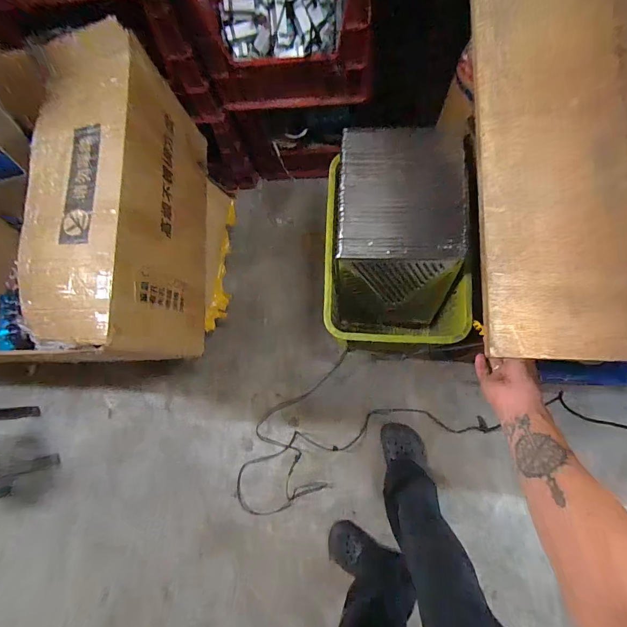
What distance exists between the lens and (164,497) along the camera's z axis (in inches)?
51.76

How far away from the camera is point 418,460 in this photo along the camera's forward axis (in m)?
1.105

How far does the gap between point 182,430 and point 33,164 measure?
3.245ft

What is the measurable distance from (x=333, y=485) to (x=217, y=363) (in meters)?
0.598

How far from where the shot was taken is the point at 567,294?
1.215ft

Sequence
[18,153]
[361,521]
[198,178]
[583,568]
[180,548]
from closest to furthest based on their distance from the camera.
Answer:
[583,568] → [18,153] → [198,178] → [361,521] → [180,548]

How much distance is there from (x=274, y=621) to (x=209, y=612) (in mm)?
234

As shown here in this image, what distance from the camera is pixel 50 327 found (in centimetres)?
73.8

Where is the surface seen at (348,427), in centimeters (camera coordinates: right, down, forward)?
(12.3, 39.4, 118.3)

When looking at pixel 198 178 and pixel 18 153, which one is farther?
pixel 198 178

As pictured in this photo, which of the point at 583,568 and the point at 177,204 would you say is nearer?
the point at 583,568

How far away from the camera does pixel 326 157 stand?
4.069 ft

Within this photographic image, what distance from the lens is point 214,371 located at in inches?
50.54

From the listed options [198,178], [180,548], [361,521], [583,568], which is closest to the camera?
[583,568]

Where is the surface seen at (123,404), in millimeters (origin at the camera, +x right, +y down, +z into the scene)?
(-745, 358, 1373)

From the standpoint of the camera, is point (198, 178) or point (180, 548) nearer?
point (198, 178)

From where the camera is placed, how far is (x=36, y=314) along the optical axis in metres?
0.710

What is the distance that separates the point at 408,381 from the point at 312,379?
0.340 metres

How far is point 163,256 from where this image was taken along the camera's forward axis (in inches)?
30.55

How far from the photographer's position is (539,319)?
0.369 meters

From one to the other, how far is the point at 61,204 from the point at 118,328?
0.899 ft

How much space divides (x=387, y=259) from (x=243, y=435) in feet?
2.715

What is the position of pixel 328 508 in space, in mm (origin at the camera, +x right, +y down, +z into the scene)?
(51, 664, 1164)
